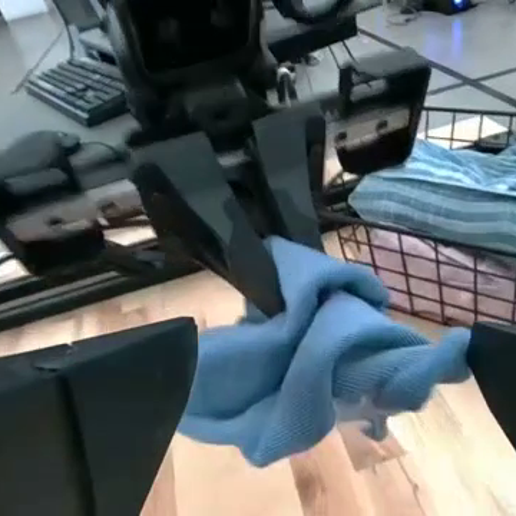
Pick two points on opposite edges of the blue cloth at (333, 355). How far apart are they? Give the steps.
Actual size ≈ 5.9 cm
Edges: (268, 463), (379, 281)
Size in the image = sqrt((379 - 268)^2 + (463 - 281)^2) = 213 px
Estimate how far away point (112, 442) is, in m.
0.072
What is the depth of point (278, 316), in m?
0.142
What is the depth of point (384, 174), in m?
0.387
